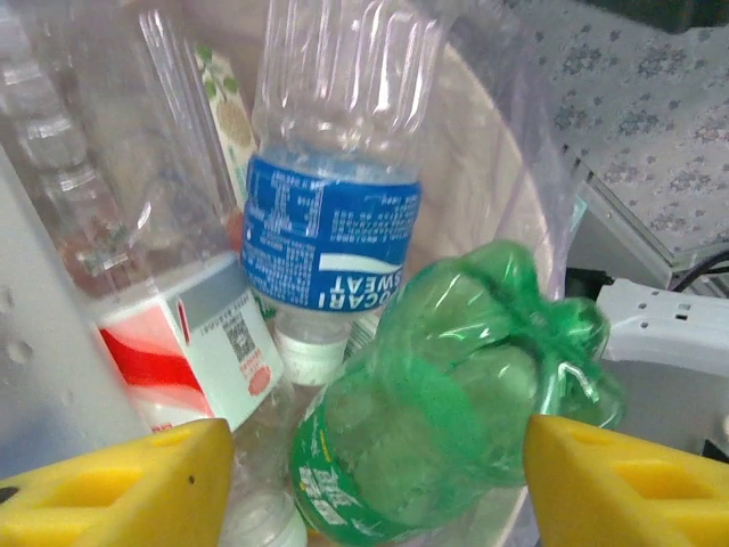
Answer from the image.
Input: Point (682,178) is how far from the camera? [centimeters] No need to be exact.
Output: Around 61 cm.
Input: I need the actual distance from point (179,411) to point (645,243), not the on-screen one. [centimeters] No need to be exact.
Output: It's about 76 cm.
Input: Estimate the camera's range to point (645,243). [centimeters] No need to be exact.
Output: Point (645,243) sits about 70 cm away.
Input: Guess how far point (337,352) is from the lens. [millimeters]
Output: It's roughly 180 mm from the lens.
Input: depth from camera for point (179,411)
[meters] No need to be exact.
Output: Depth: 0.12 m.
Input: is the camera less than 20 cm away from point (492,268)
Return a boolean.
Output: true
